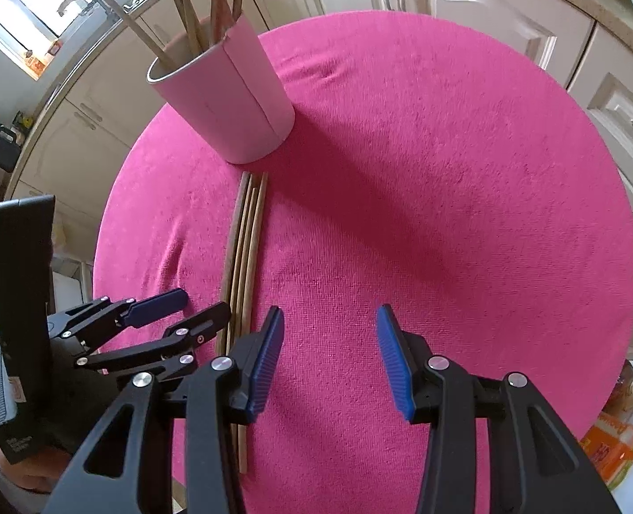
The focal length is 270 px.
[INFO] the surface at (146, 169) or the surface at (303, 335) in front: the surface at (303, 335)
[INFO] greater camera distance (the surface at (391, 451), the surface at (233, 149)): the surface at (233, 149)
[INFO] depth order the surface at (247, 359) vs the surface at (452, 359) - farther: the surface at (452, 359)
